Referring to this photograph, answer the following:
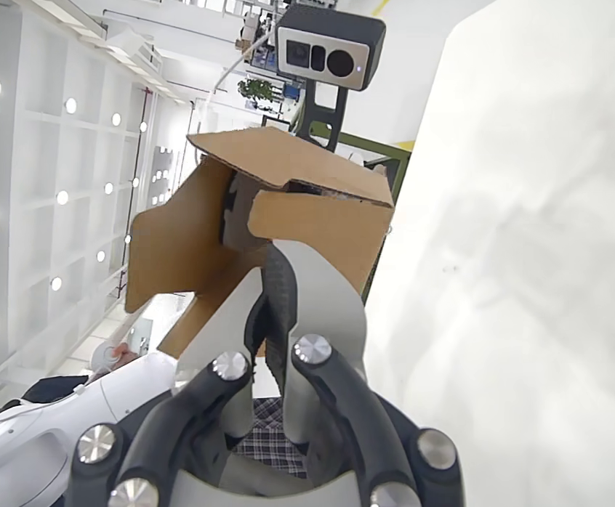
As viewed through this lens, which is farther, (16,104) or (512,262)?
(16,104)

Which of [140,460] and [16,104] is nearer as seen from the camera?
[140,460]

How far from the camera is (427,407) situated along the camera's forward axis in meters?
0.449

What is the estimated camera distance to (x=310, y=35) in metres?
0.217

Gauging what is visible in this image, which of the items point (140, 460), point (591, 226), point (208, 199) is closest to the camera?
point (140, 460)

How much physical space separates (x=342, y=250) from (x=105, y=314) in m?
7.664

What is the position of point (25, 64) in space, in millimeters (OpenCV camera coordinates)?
(-3589, -2433, 4023)

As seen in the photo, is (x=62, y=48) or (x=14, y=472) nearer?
(x=14, y=472)

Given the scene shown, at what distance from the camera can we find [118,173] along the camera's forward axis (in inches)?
255.40

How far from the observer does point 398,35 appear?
286.2 centimetres

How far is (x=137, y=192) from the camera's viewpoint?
6.968 metres

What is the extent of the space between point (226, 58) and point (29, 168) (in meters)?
3.437

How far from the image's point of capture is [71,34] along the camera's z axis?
4.665m

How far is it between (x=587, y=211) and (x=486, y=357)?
167 mm

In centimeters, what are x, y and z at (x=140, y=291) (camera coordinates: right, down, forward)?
(-6.5, 1.4, 12.9)

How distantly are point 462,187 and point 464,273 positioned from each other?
0.116 m

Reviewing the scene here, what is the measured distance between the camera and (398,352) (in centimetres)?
55.0

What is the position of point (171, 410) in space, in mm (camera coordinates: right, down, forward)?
(-30, 34, 72)

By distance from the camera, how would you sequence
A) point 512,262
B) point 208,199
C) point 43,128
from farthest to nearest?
point 43,128 > point 512,262 > point 208,199

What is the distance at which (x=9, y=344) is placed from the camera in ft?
14.572

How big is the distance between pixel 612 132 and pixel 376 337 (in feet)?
1.484

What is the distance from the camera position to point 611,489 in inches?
8.66

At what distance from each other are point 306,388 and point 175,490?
0.114 feet
